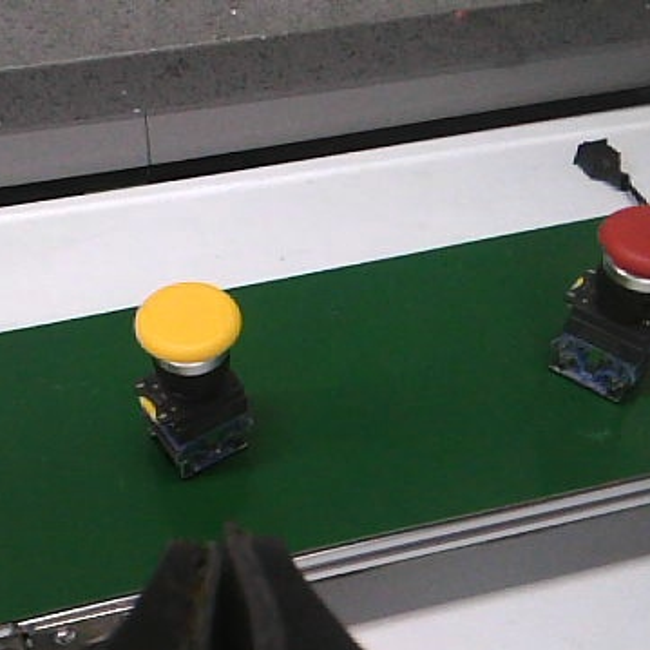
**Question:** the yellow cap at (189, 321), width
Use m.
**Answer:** 0.037 metres.

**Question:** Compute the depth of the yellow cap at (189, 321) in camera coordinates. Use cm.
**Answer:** 31.1 centimetres.

